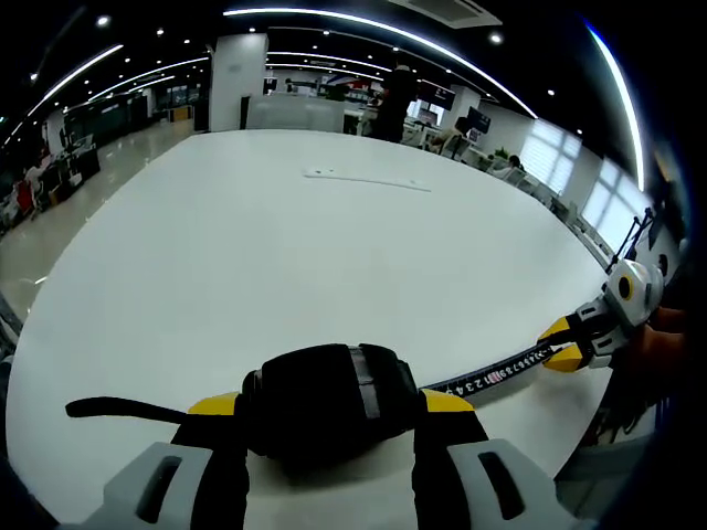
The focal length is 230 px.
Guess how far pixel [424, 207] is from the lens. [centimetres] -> 42.4 centimetres.
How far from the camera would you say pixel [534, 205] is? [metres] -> 0.935 metres.
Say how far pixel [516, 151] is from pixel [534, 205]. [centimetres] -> 488.8 centimetres.
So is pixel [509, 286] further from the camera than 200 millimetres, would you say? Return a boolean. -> True
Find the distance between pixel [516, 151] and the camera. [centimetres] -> 374.1 centimetres.
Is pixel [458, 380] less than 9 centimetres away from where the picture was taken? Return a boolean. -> False
